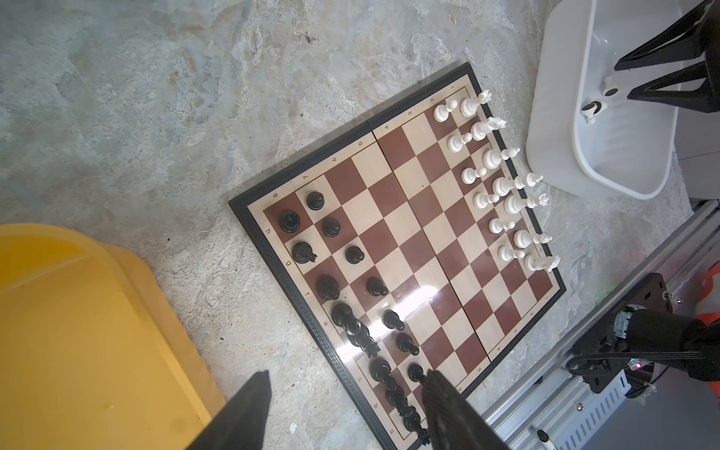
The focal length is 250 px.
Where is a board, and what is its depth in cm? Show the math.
Position in the image: (468, 300)
Endpoints: (348, 131), (491, 371)
Size in pixels = √((491 - 348)² + (371 - 131)²) = 279 px
True size ≈ 28.9 cm
Depth = focal length · true size / size in pixels = 250 · 28.9 / 279 = 25.9 cm
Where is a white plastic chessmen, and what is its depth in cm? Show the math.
Position in the image: (523, 238)
Endpoints: (513, 237), (547, 243)
Size in pixels = √((547 - 513)² + (243 - 237)²) = 35 px
True size ≈ 4.3 cm
Depth = focal length · true size / size in pixels = 250 · 4.3 / 35 = 30.7 cm
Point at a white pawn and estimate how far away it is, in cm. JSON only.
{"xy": [443, 110], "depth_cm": 26.0}
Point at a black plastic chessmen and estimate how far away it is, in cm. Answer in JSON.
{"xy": [303, 255], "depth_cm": 20.4}
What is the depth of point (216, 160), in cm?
22.1
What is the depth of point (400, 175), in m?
0.253
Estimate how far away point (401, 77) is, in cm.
27.3
